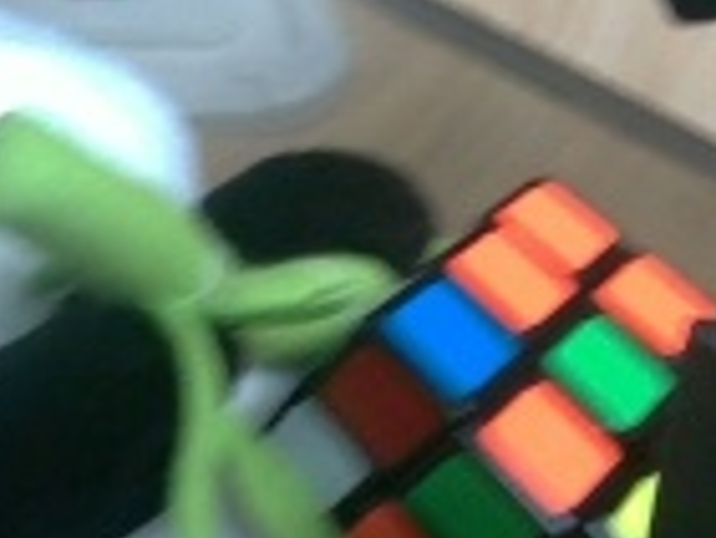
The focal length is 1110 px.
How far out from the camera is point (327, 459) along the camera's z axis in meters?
0.161

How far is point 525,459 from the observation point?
0.148 meters

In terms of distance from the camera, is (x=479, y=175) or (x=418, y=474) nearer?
(x=418, y=474)

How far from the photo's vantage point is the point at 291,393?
171 millimetres

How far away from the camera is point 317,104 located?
240 millimetres

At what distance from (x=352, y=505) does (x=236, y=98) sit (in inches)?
4.61

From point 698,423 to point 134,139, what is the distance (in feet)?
0.445

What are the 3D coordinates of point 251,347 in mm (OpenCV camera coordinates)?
(-17, 12, 172)

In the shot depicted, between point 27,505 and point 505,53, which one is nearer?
point 27,505

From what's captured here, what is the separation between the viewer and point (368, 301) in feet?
0.594

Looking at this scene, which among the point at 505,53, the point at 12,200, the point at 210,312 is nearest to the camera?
the point at 12,200

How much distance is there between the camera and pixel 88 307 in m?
0.168

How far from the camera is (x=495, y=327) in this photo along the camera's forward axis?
0.530ft

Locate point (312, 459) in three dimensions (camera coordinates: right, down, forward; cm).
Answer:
(-0.7, 2.8, 16.1)

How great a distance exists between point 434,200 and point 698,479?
141 mm

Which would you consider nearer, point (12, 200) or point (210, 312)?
point (12, 200)

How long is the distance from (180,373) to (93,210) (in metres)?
0.027

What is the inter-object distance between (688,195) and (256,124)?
9.0 cm

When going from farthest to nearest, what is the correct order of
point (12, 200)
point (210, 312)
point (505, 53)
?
point (505, 53) → point (210, 312) → point (12, 200)

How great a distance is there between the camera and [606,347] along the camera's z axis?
165 mm

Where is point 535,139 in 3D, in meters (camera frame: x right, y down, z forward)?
(0.033, -0.024, 0.224)

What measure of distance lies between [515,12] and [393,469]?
0.351 meters

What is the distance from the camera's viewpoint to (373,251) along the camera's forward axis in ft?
0.691
